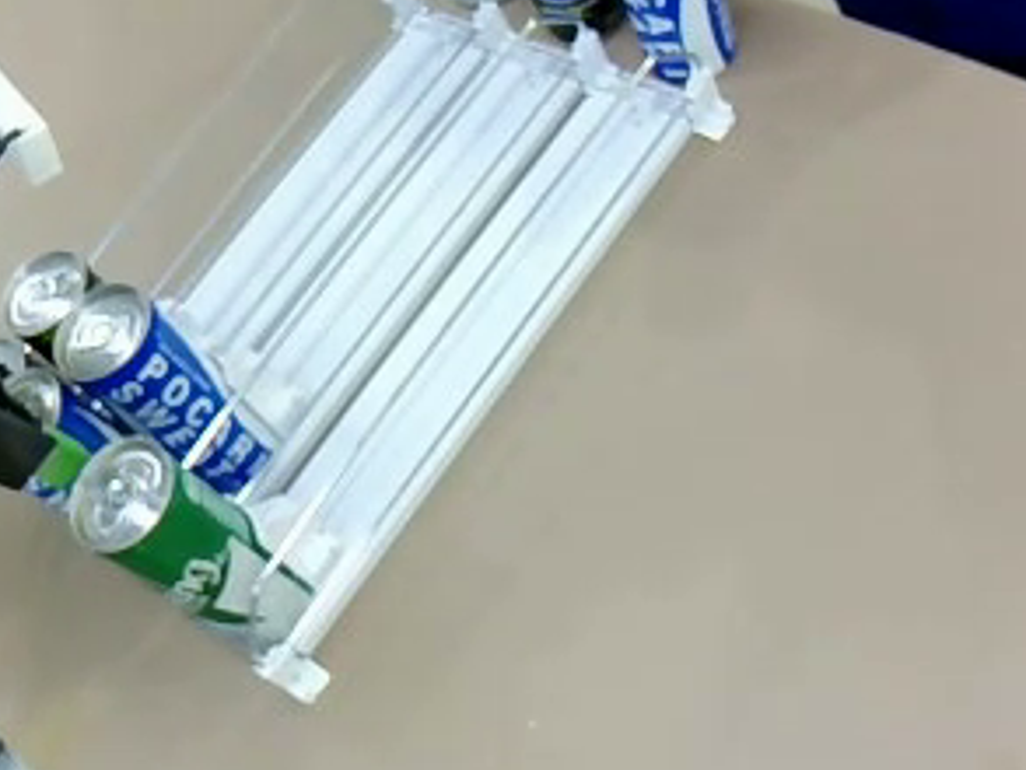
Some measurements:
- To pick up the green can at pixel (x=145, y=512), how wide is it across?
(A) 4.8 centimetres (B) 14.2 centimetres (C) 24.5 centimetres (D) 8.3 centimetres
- A
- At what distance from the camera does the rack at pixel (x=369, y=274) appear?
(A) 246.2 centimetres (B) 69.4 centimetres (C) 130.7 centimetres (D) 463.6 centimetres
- B
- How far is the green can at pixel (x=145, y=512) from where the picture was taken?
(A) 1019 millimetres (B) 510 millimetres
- B
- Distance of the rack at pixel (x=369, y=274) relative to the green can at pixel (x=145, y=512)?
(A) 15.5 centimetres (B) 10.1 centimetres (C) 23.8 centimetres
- C
